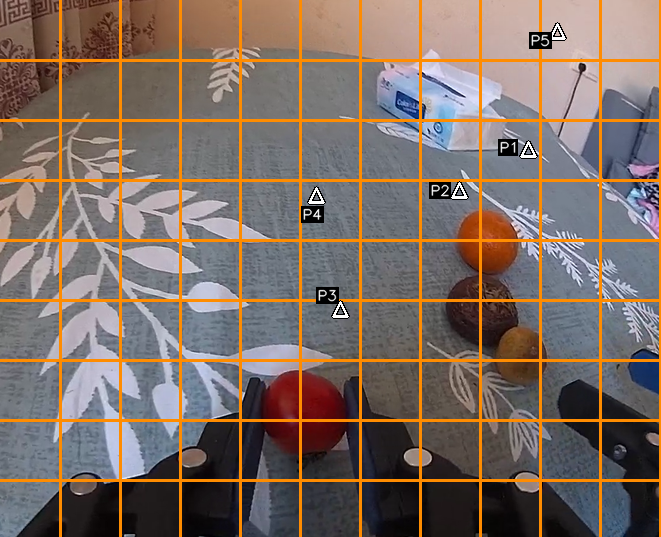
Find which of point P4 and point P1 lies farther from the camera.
point P1
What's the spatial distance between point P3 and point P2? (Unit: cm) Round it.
17
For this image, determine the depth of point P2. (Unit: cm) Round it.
28
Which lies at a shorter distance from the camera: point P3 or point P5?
point P3
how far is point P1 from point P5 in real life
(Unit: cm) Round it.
111
